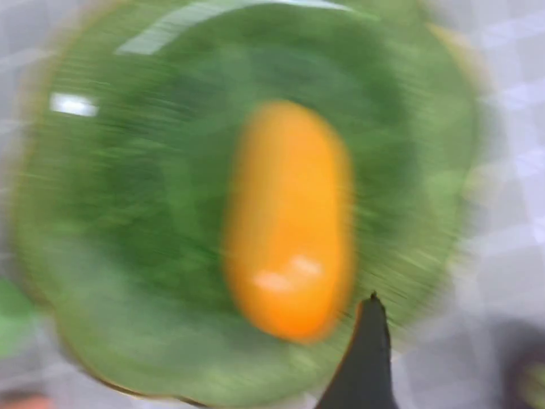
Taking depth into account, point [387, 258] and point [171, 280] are 4.8 inches apart.
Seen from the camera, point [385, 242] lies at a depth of 10.9 inches.
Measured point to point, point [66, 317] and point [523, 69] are 11.1 inches apart.
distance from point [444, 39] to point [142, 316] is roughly 8.9 inches
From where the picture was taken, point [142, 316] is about 11.7 inches away.
